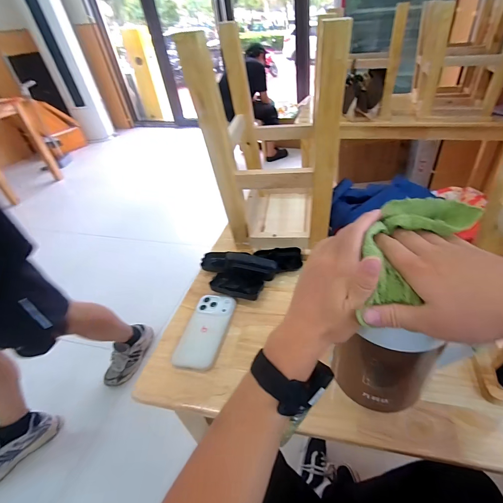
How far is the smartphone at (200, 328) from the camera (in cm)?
54.5
